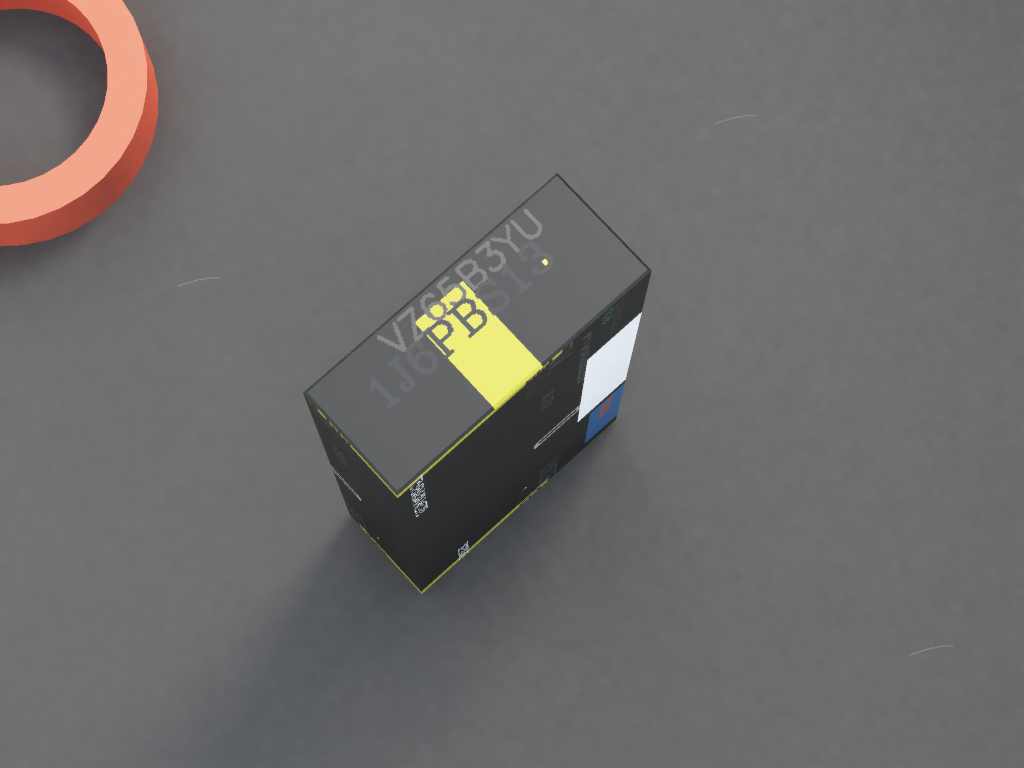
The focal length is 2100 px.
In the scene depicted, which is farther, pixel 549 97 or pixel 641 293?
pixel 549 97

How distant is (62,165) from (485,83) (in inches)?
5.96

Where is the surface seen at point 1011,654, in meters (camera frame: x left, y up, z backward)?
(-0.167, -0.090, -0.701)

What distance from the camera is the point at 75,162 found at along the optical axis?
0.716m

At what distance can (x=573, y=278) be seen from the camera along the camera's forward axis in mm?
548

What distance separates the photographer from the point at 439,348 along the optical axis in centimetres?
54.4

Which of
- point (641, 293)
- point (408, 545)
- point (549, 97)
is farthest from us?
point (549, 97)

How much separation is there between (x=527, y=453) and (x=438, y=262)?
0.120 m

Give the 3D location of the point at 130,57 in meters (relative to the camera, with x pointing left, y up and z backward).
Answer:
(0.132, 0.113, -0.725)

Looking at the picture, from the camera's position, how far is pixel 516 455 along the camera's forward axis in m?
0.623

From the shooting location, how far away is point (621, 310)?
0.563 metres

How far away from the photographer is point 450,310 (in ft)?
1.791

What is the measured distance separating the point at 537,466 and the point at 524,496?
0.109 ft

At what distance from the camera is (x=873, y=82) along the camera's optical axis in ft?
2.461

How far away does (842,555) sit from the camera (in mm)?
709

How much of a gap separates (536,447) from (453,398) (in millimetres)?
103
